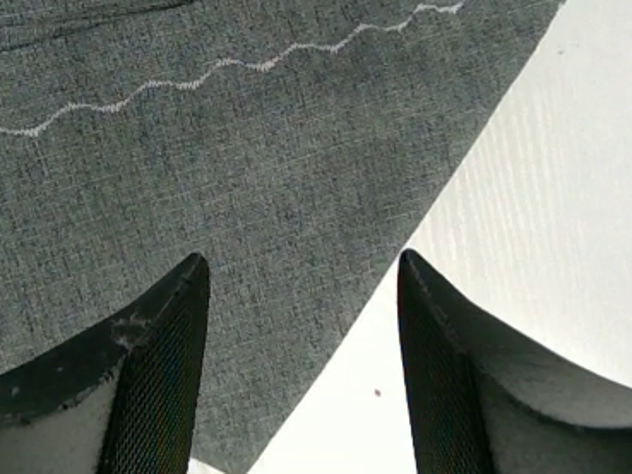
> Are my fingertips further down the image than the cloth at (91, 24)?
yes
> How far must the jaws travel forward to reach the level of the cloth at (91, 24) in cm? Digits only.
7.4
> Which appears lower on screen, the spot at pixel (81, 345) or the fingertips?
the spot at pixel (81, 345)
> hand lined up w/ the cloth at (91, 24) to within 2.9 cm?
no
